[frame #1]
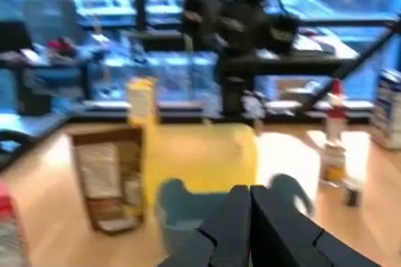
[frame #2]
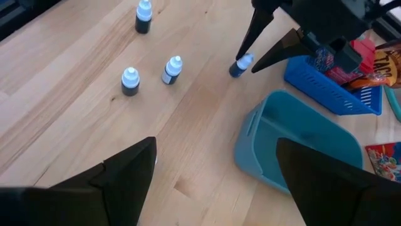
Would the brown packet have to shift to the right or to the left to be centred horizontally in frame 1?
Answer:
right
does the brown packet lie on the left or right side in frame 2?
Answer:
right
